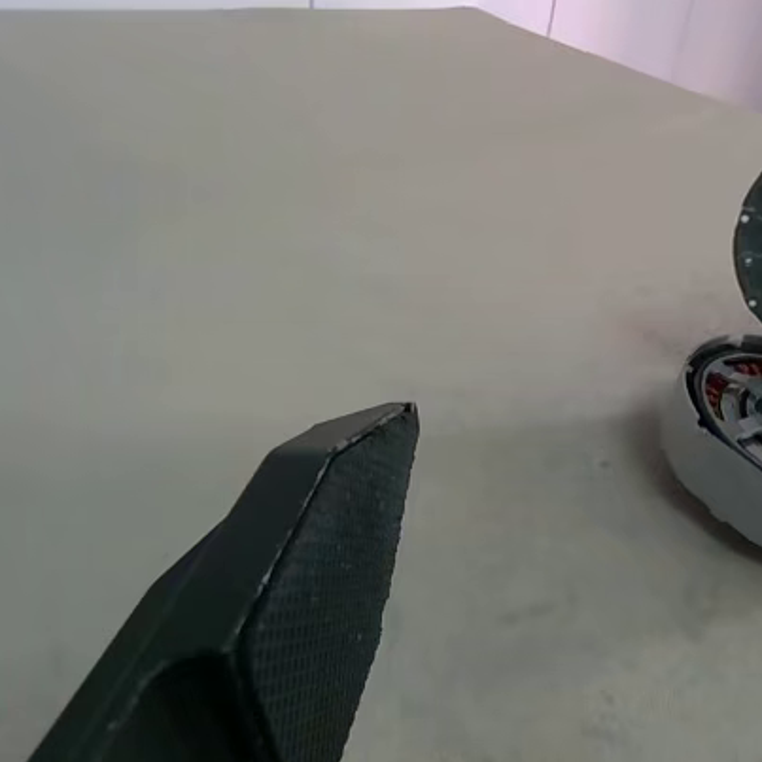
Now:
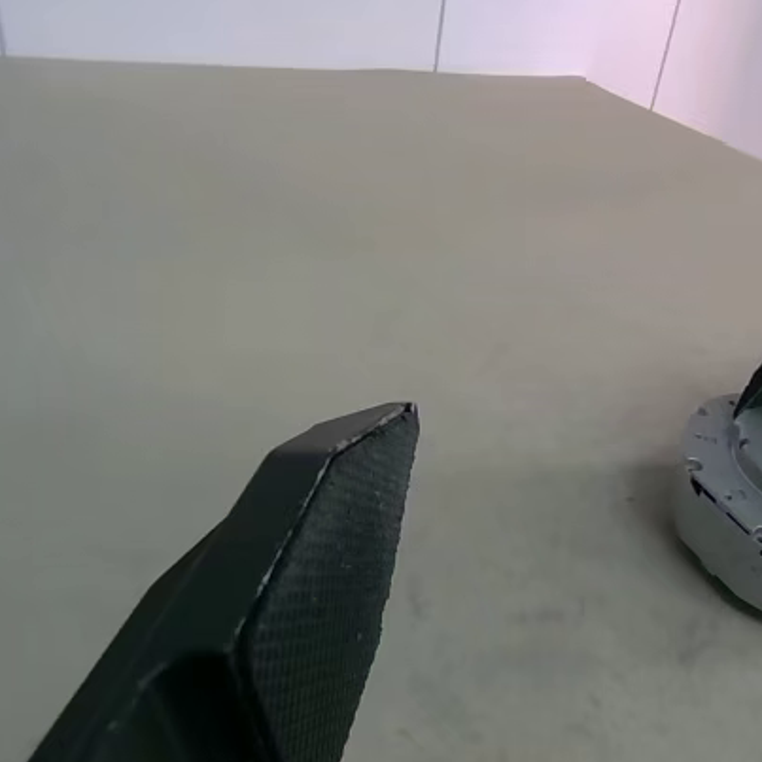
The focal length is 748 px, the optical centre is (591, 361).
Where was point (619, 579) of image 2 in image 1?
[609, 553]
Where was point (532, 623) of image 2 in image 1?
[526, 617]
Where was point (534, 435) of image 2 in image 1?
[491, 406]
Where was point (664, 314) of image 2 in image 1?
[604, 256]
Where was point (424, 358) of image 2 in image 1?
[355, 333]
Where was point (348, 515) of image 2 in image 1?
on the gripper
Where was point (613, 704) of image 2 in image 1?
[628, 693]
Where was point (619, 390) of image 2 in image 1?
[572, 344]
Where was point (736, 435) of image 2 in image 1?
moved
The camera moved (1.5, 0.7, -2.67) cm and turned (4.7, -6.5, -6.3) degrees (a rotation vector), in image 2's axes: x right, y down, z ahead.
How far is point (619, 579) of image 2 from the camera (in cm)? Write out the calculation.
Same point in image 1: (609, 553)
Lens distortion: small
Corrected for the turn = (609, 553) rotated by (-4.7, 6.5, 6.3) degrees = (670, 627)
Disparity in x = 670 - 619 = 51 px
Pixels from centre = 670 - 591 = 79 px
Depth = (focal length * move right - pixels from centre * move ahead) / disparity = (748 * 1.5 - 79 * (-2.67)) / 51 = (1122 - (-210.93)) / 51 = 1332.93 / 51 = 26.1 cm
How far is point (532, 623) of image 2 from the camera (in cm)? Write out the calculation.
Same point in image 1: (526, 617)
Lens distortion: small
Corrected for the turn = (526, 617) rotated by (-4.7, 6.5, 6.3) degrees = (578, 682)
Disparity in y = 682 - 623 = 59 px
Pixels from centre = 682 - 361 = 321 px
Depth = (focal length * move down - pixels from centre * move ahead) / disparity = (748 * 0.7 - 321 * (-2.67)) / 59 = (523.6 - (-857.07)) / 59 = 1380.67 / 59 = 23.4 cm
